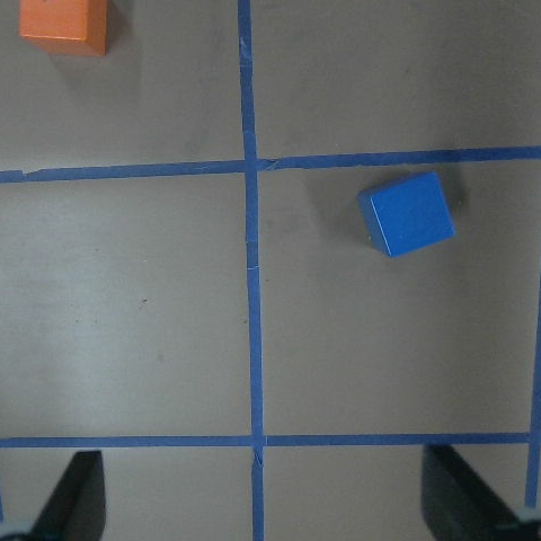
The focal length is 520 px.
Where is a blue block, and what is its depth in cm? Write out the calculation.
Pixel: (405, 211)
Endpoints: (368, 227), (445, 201)
Apparent size = sqrt((445 - 368)^2 + (227 - 201)^2) = 81 px
Physical size ≈ 5.7 cm
Depth = focal length * physical size / apparent size = 520 * 5.7 / 81 = 36.6 cm
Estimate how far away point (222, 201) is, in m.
0.431
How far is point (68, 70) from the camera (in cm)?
42.1
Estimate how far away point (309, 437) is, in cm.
46.0
